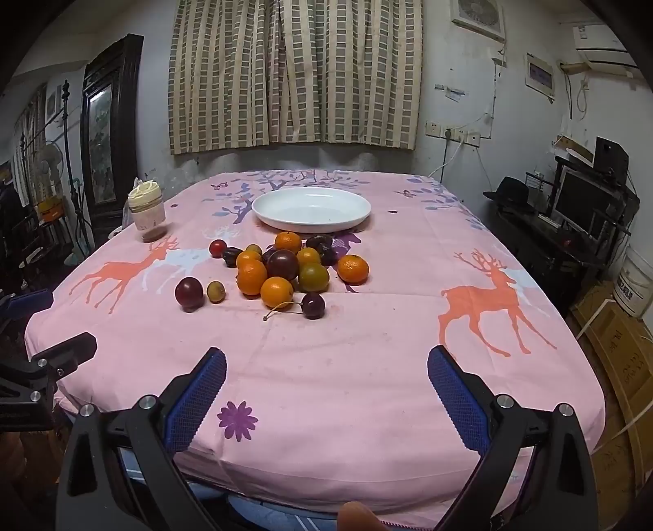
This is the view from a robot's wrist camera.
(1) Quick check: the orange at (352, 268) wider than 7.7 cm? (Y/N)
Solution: N
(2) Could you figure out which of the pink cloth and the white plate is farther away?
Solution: white plate
